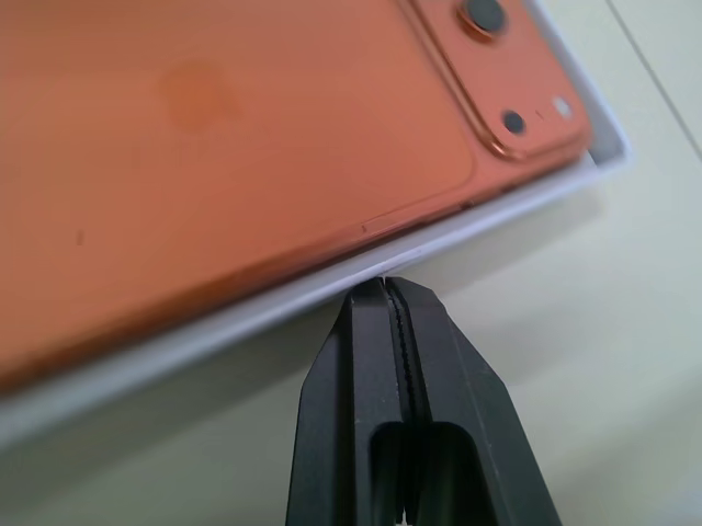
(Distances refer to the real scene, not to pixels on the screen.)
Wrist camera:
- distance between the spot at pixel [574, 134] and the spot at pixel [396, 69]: 4.9 cm.
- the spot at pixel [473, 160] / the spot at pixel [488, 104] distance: 1.6 cm.
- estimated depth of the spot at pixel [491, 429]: 5.8 cm.
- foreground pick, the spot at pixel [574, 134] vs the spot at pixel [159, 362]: The spot at pixel [159, 362].
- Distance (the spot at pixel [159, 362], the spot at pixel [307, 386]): 3.1 cm.
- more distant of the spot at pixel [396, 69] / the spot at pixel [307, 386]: The spot at pixel [396, 69].
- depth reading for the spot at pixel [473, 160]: 9.9 cm.
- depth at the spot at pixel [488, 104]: 10.3 cm.
